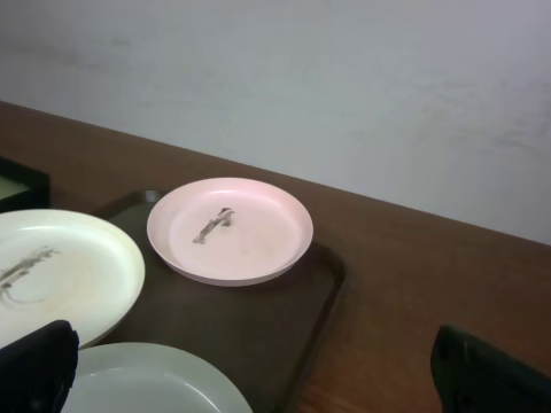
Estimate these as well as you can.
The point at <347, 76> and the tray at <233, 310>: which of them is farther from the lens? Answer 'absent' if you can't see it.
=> point at <347, 76>
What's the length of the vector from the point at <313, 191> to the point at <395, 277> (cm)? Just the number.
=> 21.9
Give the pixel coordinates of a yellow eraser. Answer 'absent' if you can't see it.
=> absent
